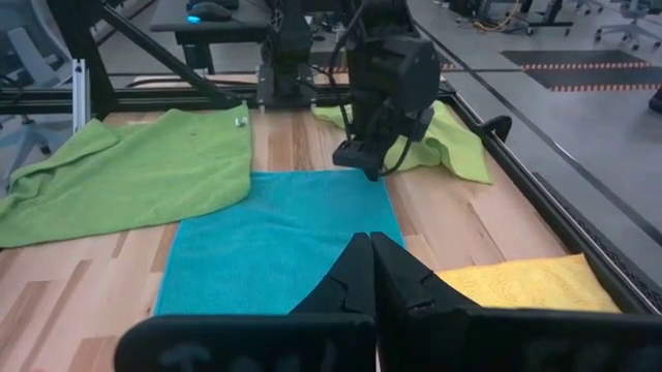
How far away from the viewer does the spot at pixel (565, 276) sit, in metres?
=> ~0.412 m
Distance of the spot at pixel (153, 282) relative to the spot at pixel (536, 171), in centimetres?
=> ~232.4 cm
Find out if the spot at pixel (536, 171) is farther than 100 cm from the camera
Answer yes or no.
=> yes
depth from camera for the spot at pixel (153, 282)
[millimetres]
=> ~385 mm
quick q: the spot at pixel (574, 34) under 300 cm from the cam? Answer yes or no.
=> no
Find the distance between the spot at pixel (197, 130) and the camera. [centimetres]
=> ~62.9 cm
